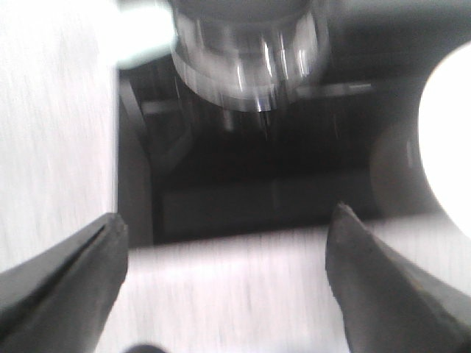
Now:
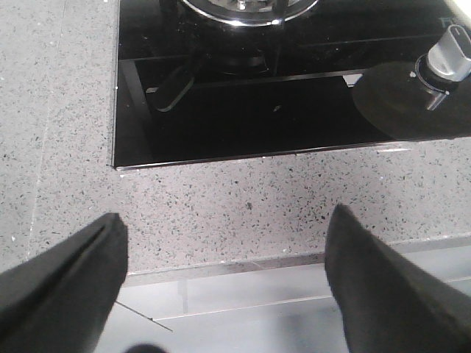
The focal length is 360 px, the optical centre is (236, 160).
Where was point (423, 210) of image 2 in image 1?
hidden
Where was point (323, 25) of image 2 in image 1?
[322, 84]
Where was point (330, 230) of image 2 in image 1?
on the gripper
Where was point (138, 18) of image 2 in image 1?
[137, 75]
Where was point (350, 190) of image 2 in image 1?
hidden
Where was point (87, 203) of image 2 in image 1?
hidden
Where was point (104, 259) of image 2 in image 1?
on the gripper
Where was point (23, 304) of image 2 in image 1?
on the gripper
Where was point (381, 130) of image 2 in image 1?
[378, 204]
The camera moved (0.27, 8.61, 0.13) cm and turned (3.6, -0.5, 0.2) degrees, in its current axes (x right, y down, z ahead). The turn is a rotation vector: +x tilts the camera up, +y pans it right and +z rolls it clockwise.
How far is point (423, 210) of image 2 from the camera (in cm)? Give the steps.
Same point in image 1: hidden, so can't triangulate
Depth by eye ≈ 29.0 cm
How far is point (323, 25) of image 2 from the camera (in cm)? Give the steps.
Same point in image 1: (322, 84)
Lens distortion: small
With the camera's turn undone = (322, 84) rotated by (-3.6, 0.5, -0.2) degrees = (324, 107)
Parallax in y = 107 - 25 = 82 px
Pixels from centre = 107 - 160 = -53 px
Depth = (focal length * move down - pixels from centre * move ahead) / parallax = (360 * 8.61 - (-53) * 0.13) / 82 = (3099.6 - (-6.89)) / 82 = 3106.49 / 82 = 37.9 cm
